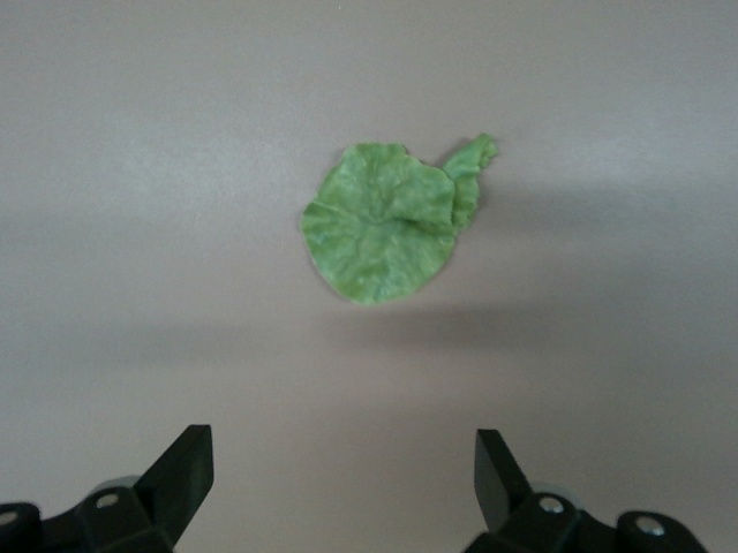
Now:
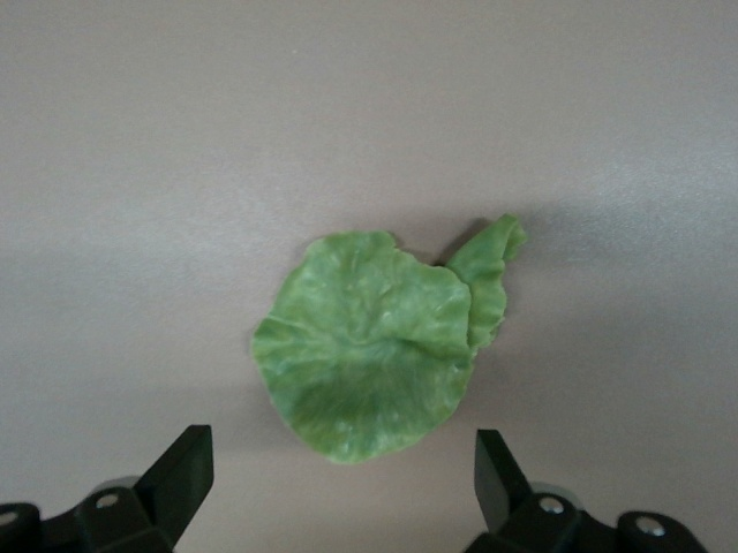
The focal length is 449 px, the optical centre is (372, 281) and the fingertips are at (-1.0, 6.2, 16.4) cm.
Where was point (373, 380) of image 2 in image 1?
[385, 249]
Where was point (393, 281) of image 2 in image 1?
[403, 177]
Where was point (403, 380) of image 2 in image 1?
[405, 249]
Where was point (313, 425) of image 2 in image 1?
[342, 278]
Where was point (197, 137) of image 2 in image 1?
[267, 68]
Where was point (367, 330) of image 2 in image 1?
[382, 211]
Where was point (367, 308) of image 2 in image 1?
[383, 197]
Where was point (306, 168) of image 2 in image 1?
[344, 95]
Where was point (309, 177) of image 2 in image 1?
[346, 102]
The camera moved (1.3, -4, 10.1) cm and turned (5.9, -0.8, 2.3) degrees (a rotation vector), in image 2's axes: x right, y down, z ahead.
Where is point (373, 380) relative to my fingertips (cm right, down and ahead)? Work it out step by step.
Match in image 1: (385, 249)
Lens distortion: small
With the camera's turn undone = (385, 249) rotated by (-5.9, 0.8, -2.3) degrees = (391, 295)
Parallax in y = 295 - 380 = -85 px
Pixels from centre = 295 - 281 = 14 px
Depth = (focal length * move down - pixels from centre * move ahead) / parallax = (449 * (-4) - 14 * 10.1) / (-85) = (-1796 - 141.4) / (-85) = -1937.4 / (-85) = 22.8 cm
Right of the camera = (x - centre x) * depth / focal length = (373 - 372) * 22.8 / 449 = 0.1 cm
Down from the camera = (y - centre y) * depth / focal length = (380 - 281) * 22.8 / 449 = 5.0 cm
Offset = (right, down, depth) - fingertips = (0.1, 5.0, 22.8) - (-1.0, 6.2, 16.4) = (1.1, -1.2, 6.4) cm
Between the fingers? no
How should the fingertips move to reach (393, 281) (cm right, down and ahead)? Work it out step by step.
Match in image 1: (403, 177)
Lens distortion: small
With the camera's turn undone = (403, 177) rotated by (-5.9, 0.8, -2.3) degrees = (405, 223)
Parallax in y = 223 - 281 = -58 px
Pixels from centre = 223 - 281 = -58 px
Depth = (focal length * move down - pixels from centre * move ahead) / parallax = (449 * (-4) - (-58) * 10.1) / (-58) = (-1796 - (-585.8)) / (-58) = -1210.2 / (-58) = 20.9 cm
Right of the camera = (x - centre x) * depth / focal length = (393 - 372) * 20.9 / 449 = 1.0 cm
Down from the camera = (y - centre y) * depth / focal length = (281 - 281) * 20.9 / 449 = 0.0 cm
Offset = (right, down, depth) - fingertips = (1.0, 0.0, 20.9) - (-1.0, 6.2, 16.4) = (2.0, -6.2, 4.5) cm
Between the fingers? no
